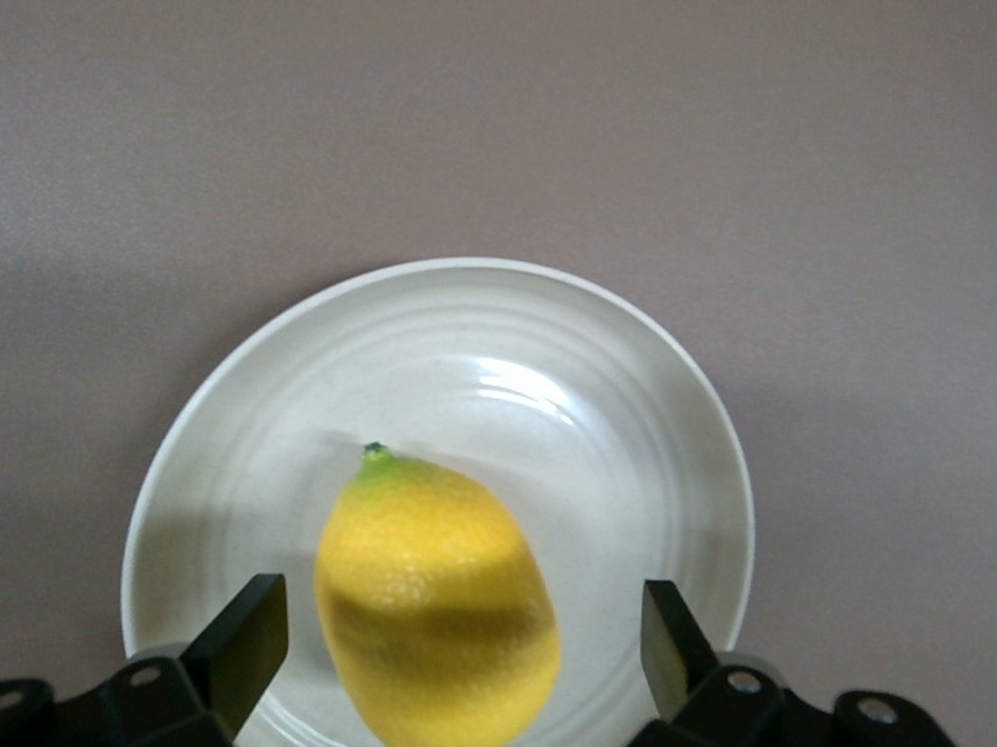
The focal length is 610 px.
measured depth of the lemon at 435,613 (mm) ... 142
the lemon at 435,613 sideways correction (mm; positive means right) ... -6
